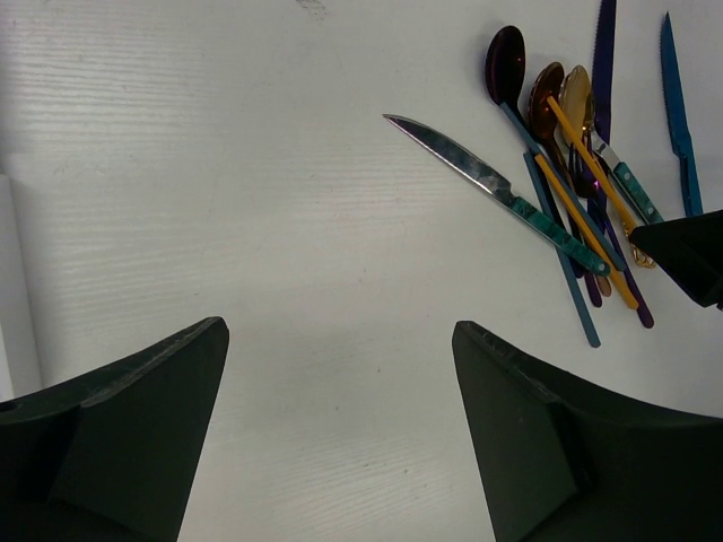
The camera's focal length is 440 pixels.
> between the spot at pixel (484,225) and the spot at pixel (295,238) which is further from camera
the spot at pixel (484,225)
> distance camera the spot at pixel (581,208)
34.8 centimetres
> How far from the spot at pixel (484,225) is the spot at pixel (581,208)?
8.6 centimetres
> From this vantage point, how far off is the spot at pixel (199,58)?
24.3 centimetres
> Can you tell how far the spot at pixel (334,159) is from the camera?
28.1 centimetres
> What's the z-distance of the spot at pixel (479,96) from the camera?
31.2 centimetres
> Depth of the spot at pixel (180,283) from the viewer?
25.8 centimetres
